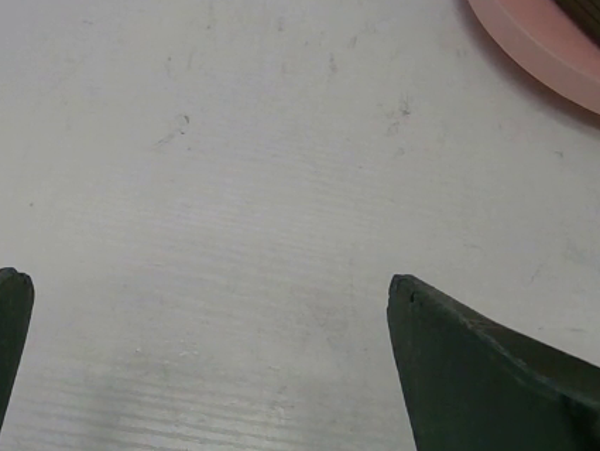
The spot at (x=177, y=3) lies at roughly 293 mm from the camera.
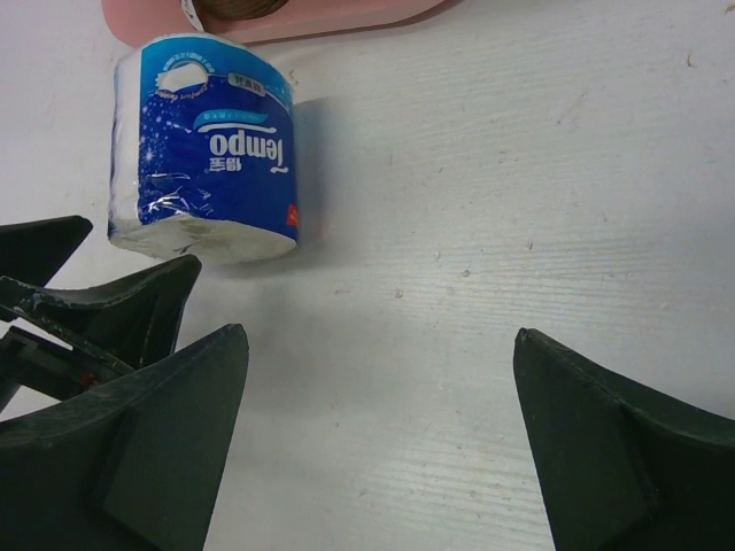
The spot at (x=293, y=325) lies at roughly 335 mm from the camera.
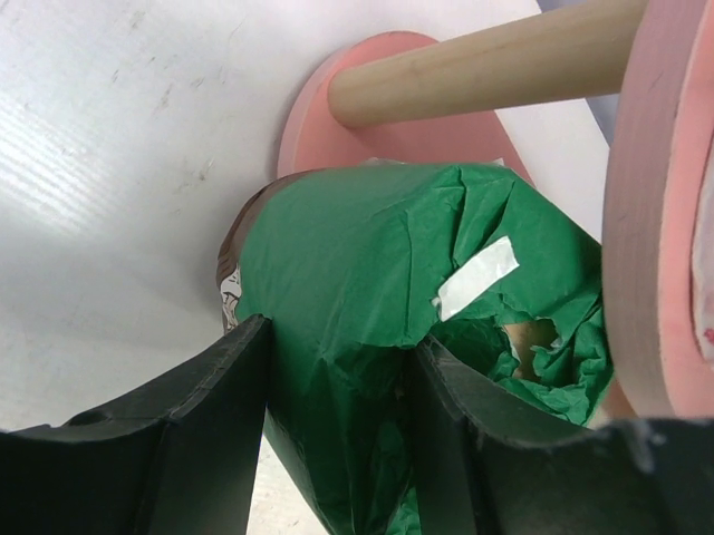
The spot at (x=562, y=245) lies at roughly 139 mm from the camera.
